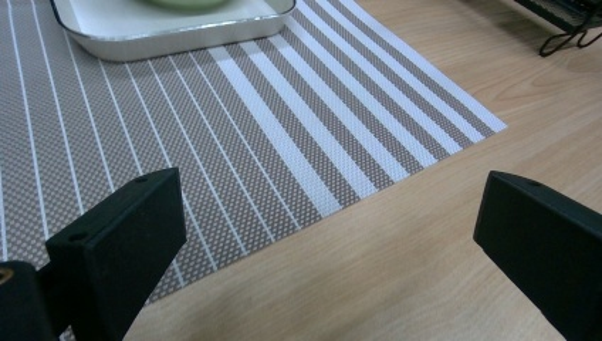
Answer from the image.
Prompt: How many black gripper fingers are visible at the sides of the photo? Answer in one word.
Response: Two

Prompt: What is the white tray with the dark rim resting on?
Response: The tray is resting on a striped woven mat.

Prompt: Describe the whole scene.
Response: A grey-and-white striped mat lies on a light wood-grain surface, with a white, dark-rimmed tray at the top holding something pale green. Part of a black metal object shows in the top right corner. Black gripper fingers reach in from the left and right sides, with nothing held between them.

Prompt: Looking at this photo, would you say the surface at x=386, y=318 is nearer to the camera than the surface at x=538, y=124? Yes or no?
Response: yes

Prompt: The surface at x=342, y=259 or the grey-and-white striped woven placemat at x=215, y=128, farther from camera?
Response: grey-and-white striped woven placemat at x=215, y=128

Prompt: Which has the lower depth value, the surface at x=420, y=24 or the surface at x=453, y=202?
Response: surface at x=453, y=202

